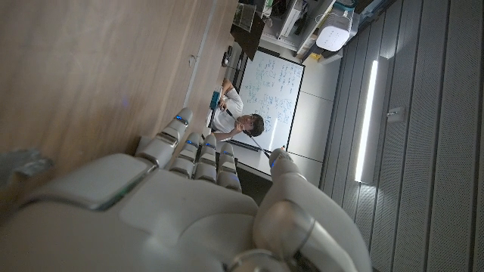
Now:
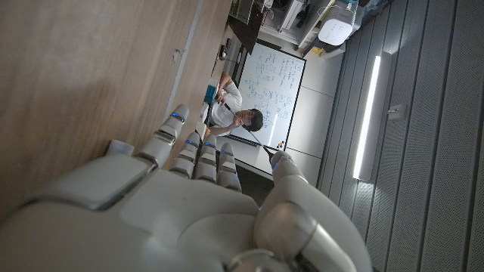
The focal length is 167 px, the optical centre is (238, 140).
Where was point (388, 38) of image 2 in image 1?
[384, 43]
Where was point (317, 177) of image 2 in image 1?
[319, 181]
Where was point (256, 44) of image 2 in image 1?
[257, 51]
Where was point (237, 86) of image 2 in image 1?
[238, 92]
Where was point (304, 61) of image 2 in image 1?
[303, 67]
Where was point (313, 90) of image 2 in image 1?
[312, 94]
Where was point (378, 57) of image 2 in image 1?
[375, 61]
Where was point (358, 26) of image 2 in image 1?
[354, 33]
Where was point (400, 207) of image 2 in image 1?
[403, 209]
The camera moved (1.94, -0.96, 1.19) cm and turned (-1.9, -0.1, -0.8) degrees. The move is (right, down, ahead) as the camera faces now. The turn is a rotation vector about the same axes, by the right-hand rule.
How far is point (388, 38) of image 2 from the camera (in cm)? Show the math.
In image 1: (384, 43)
Lens distortion: small, but non-square pixels can throw off triangulation
Depth by eye ≈ 178.7 cm
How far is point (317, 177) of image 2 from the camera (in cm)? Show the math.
In image 1: (319, 181)
Lens distortion: small
Without the rotation = (319, 181) rotated by (1.9, 0.1, 0.8) degrees = (318, 176)
Disparity in x = 318 - 317 = 1 px, too small to triangulate
Depth by eye ≈ 233.9 cm
